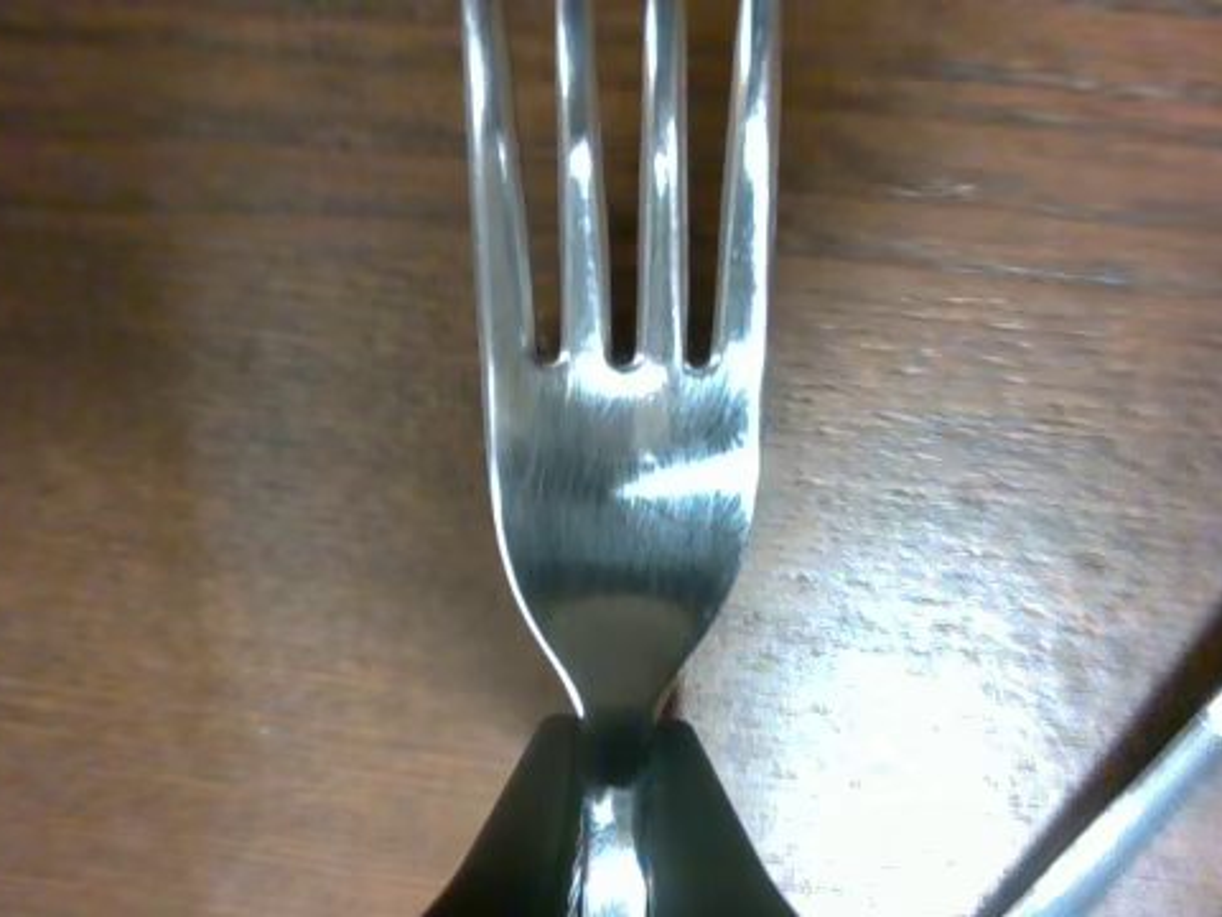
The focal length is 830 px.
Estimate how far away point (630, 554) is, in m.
0.083
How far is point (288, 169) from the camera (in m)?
0.076
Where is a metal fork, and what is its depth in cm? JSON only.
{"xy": [619, 441], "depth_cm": 7.9}
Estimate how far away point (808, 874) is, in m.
0.108
